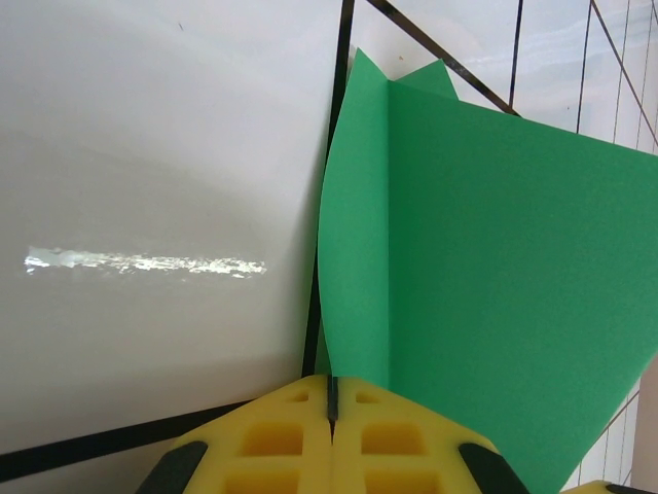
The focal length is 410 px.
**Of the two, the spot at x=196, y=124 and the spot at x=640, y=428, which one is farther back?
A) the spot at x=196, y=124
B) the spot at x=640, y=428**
B)

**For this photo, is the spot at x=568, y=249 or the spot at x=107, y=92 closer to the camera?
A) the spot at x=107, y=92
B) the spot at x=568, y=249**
A)

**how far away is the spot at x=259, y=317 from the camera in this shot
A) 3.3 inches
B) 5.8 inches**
A)

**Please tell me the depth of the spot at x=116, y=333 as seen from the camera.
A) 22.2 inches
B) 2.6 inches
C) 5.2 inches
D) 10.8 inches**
B)

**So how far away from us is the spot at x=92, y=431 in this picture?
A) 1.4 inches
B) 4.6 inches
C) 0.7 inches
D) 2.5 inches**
D)

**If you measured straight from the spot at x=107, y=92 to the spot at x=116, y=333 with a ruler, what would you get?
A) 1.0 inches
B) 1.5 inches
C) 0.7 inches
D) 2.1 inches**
B)

